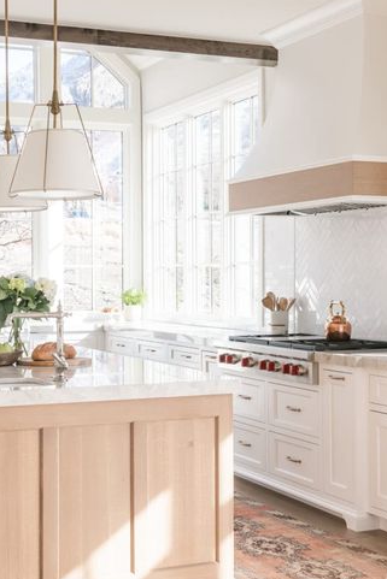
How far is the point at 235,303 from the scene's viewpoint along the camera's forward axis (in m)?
7.44

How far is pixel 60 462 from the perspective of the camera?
140 inches

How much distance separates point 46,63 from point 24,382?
5.39 metres

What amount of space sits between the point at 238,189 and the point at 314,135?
0.84 metres

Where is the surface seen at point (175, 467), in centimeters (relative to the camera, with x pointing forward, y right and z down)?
(375, -7, 70)

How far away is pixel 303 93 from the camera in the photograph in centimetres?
582

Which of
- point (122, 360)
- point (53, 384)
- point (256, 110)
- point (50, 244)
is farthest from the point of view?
point (50, 244)

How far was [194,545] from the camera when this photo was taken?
379 centimetres

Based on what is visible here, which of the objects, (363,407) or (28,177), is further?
(363,407)

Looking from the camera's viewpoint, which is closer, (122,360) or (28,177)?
(28,177)

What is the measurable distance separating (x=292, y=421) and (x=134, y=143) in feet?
13.5

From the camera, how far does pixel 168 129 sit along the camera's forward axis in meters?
8.57

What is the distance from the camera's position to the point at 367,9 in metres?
5.33

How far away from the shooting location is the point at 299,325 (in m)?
6.47

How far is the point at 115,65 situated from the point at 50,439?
5906 millimetres

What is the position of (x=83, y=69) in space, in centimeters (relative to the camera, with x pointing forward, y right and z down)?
(872, -101, -202)

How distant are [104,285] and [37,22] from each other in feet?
11.5

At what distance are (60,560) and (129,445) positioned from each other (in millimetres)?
491

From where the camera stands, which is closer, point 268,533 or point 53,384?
point 53,384

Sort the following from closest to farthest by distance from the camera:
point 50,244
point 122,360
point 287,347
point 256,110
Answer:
point 122,360
point 287,347
point 256,110
point 50,244

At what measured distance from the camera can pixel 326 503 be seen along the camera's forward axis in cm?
518

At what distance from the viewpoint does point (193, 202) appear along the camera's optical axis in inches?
318

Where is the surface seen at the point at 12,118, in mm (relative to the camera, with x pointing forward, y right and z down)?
(8299, -1580, -1496)
